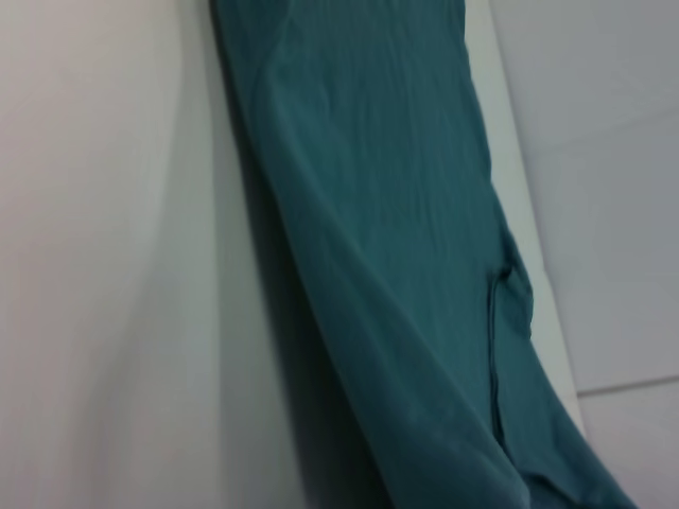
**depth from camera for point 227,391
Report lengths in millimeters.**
Estimated at 211 millimeters.

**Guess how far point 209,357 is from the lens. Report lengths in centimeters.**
Somewhere near 21 centimeters.

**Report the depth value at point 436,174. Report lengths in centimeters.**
Depth: 50 centimeters.

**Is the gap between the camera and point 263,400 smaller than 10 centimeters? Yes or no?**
no

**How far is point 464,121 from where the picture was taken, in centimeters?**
Its depth is about 63 centimeters.

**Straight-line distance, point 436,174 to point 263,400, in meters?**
It comes to 0.32 meters.

